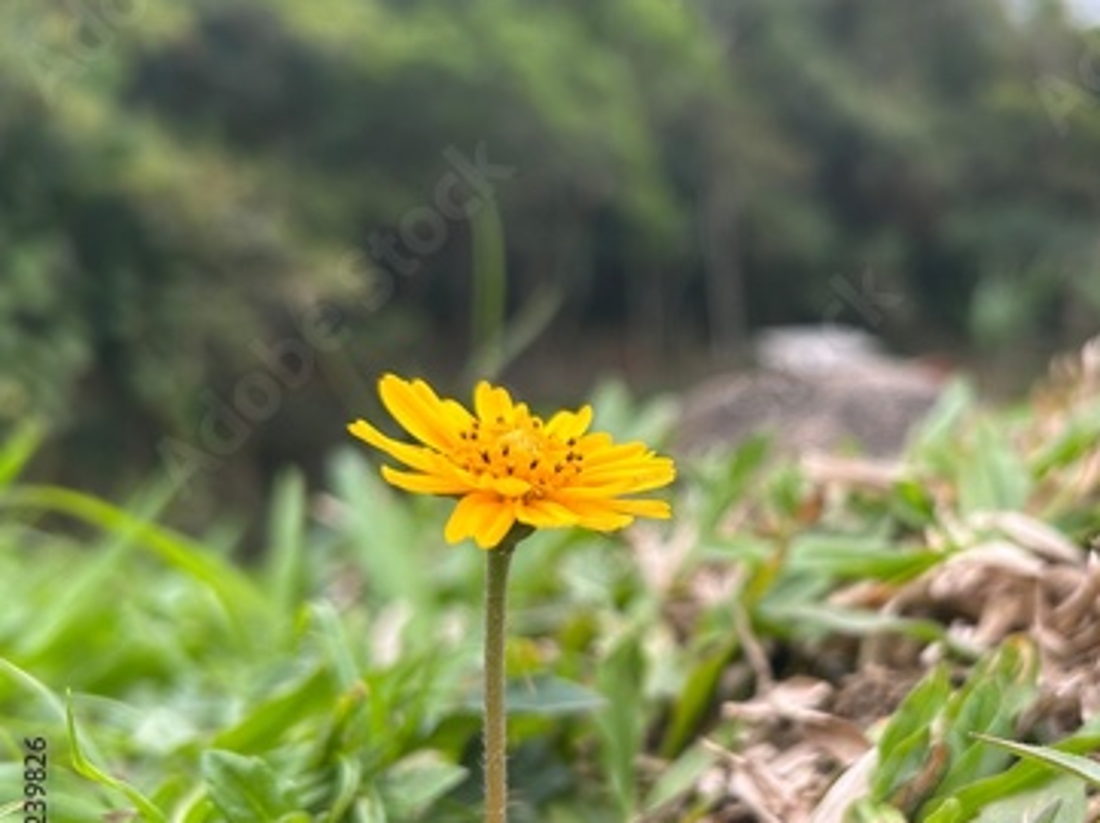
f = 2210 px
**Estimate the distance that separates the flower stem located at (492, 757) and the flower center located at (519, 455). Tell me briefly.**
Around 2.5 centimetres, point to point.

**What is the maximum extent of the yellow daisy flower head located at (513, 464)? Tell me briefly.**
Somewhere around 2.5 centimetres.

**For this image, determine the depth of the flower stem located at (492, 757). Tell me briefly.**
Roughly 17.3 centimetres.

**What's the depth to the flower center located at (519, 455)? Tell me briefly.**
16.6 centimetres.

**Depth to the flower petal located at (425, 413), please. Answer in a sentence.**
I'd estimate 17.1 centimetres.

